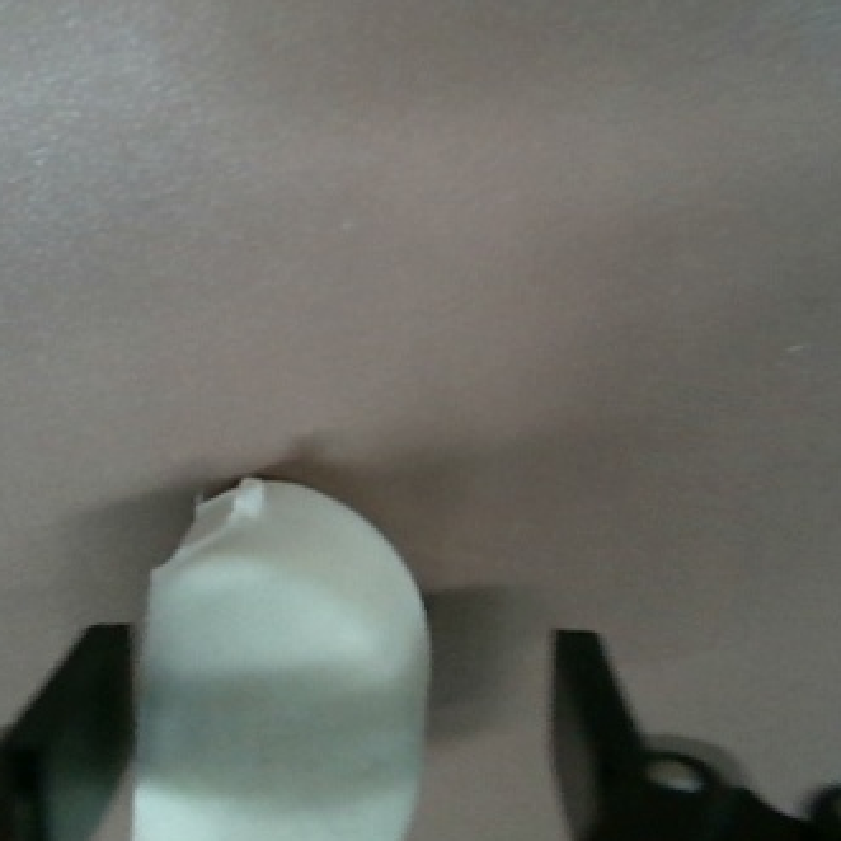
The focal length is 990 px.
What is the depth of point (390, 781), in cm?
14.6
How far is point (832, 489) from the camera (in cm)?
16.6
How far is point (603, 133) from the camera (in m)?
0.150
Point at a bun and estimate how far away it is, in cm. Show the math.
Location: (280, 707)
Endpoints: (136, 701), (429, 708)
Apparent size = √((429 - 136)² + (708 - 701)²) = 293 px
Actual size ≈ 4.3 cm
Distance from the camera = focal length · actual size / apparent size = 990 · 4.3 / 293 = 14.5 cm
